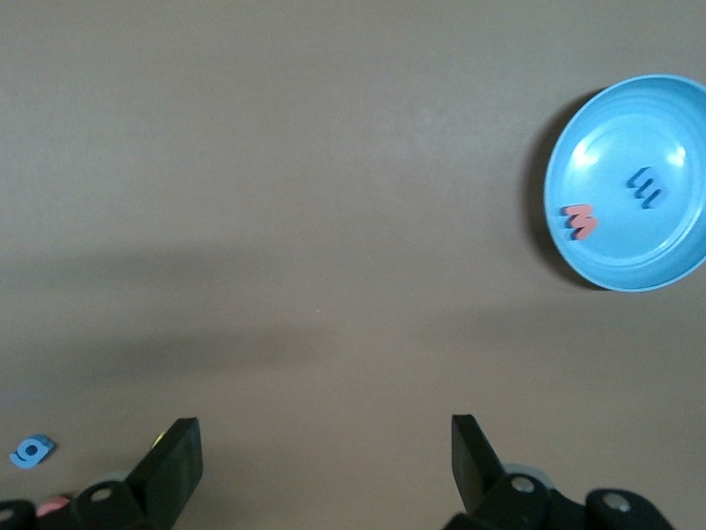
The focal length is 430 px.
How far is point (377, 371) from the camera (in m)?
0.426
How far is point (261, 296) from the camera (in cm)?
40.4
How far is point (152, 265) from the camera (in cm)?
39.0
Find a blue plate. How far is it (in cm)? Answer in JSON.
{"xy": [626, 171], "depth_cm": 40.6}
